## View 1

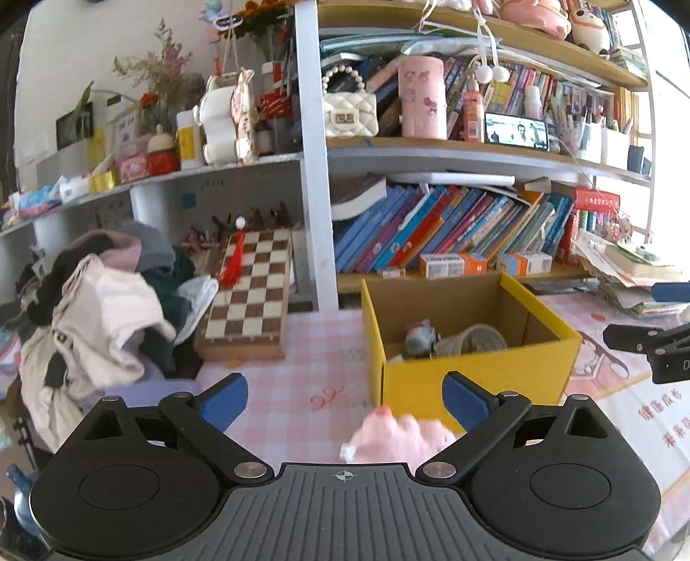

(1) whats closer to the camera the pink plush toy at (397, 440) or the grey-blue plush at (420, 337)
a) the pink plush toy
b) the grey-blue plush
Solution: a) the pink plush toy
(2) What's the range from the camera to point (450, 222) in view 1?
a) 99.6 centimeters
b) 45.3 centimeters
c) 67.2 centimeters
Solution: c) 67.2 centimeters
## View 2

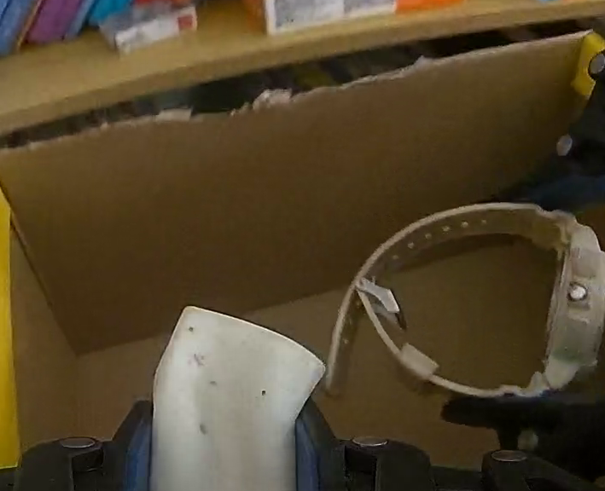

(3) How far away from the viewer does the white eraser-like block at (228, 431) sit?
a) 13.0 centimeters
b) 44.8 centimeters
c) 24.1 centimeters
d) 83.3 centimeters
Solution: a) 13.0 centimeters
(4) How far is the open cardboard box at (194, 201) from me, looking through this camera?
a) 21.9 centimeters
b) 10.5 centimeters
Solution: a) 21.9 centimeters
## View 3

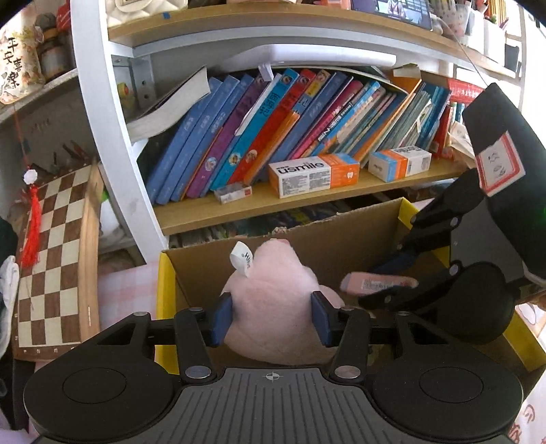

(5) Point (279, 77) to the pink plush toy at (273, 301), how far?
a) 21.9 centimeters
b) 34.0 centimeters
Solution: b) 34.0 centimeters
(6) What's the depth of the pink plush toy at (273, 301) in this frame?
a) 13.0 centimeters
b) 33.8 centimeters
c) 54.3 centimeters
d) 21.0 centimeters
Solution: a) 13.0 centimeters
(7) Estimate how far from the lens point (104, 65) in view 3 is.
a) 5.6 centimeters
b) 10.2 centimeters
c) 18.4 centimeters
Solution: c) 18.4 centimeters
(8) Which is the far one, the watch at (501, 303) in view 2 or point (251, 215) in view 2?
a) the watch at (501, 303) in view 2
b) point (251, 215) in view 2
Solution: a) the watch at (501, 303) in view 2
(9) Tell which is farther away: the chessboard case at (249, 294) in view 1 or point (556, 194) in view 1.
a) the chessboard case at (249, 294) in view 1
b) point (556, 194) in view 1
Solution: b) point (556, 194) in view 1
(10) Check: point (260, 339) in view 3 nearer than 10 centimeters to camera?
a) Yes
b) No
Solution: b) No
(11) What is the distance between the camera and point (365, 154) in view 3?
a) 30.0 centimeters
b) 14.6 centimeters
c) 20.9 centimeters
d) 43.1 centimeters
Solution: d) 43.1 centimeters
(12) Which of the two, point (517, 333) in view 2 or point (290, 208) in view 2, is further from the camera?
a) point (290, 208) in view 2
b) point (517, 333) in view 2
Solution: b) point (517, 333) in view 2
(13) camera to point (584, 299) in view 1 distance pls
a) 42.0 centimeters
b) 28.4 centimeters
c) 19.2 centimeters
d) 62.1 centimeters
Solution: d) 62.1 centimeters
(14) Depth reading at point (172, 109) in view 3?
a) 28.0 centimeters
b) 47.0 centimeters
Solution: a) 28.0 centimeters
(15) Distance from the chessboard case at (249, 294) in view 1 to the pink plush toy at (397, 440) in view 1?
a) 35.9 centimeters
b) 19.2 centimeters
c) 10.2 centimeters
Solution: a) 35.9 centimeters
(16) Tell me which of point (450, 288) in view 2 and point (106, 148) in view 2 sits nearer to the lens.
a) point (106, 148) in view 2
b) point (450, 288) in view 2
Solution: a) point (106, 148) in view 2
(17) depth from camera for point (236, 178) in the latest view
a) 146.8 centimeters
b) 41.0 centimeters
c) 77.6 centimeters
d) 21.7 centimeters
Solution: b) 41.0 centimeters
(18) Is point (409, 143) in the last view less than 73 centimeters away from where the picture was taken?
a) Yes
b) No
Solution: a) Yes
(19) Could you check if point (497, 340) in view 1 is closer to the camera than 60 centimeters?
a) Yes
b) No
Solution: a) Yes
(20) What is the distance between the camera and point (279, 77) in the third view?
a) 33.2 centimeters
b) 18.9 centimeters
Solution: a) 33.2 centimeters
